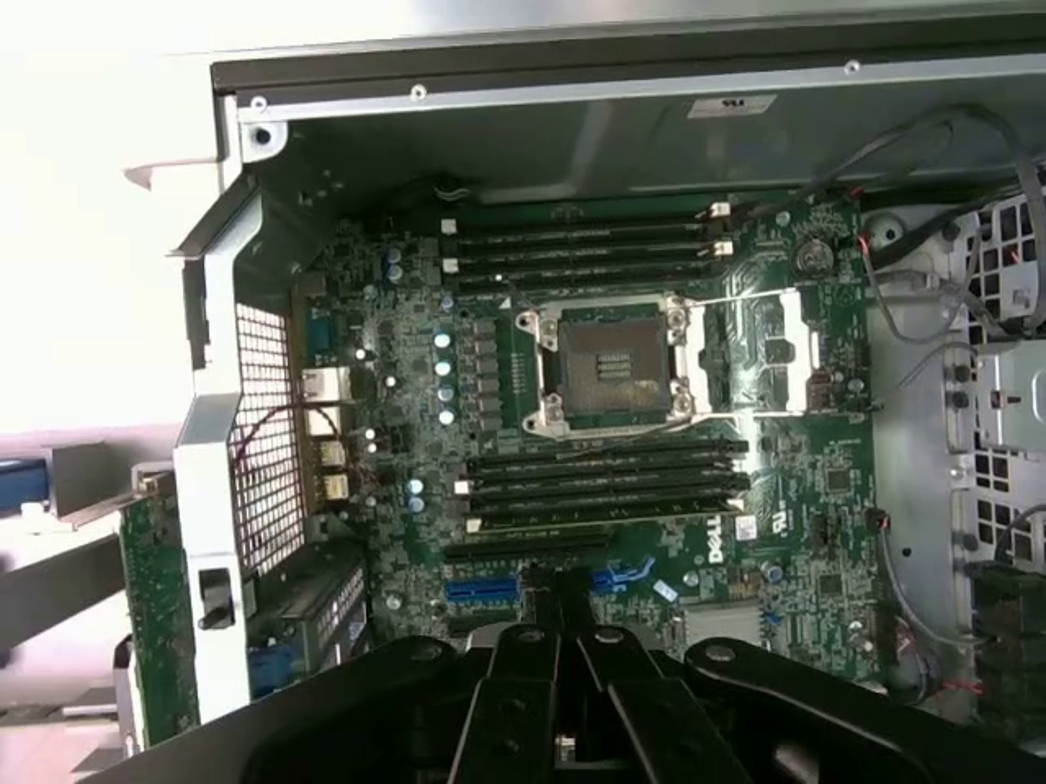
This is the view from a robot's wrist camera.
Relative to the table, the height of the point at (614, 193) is 0.021 m.
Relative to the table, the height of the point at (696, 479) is 0.018 m.
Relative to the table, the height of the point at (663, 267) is 0.018 m.
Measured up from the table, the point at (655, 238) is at 0.020 m.
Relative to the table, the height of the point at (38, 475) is 0.043 m.
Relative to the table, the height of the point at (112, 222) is 0.000 m.
